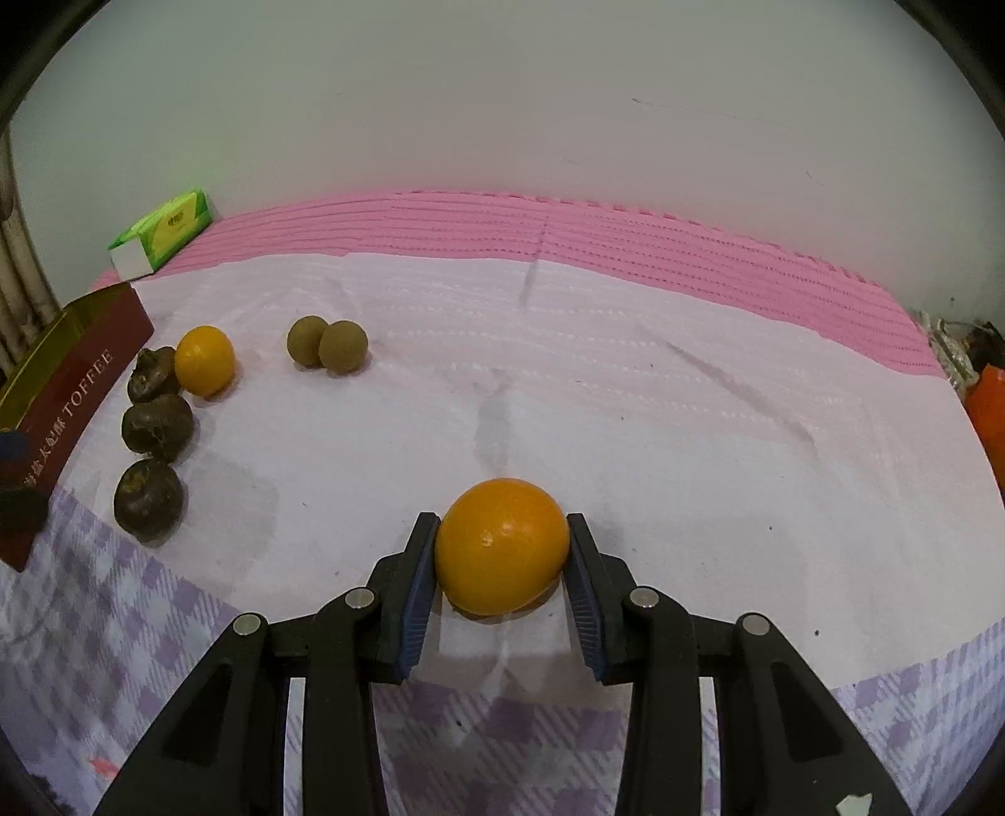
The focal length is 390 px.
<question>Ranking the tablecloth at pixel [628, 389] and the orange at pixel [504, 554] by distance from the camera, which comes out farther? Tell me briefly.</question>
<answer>Looks like the tablecloth.</answer>
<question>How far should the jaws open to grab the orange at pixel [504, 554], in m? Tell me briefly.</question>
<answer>roughly 0.037 m</answer>
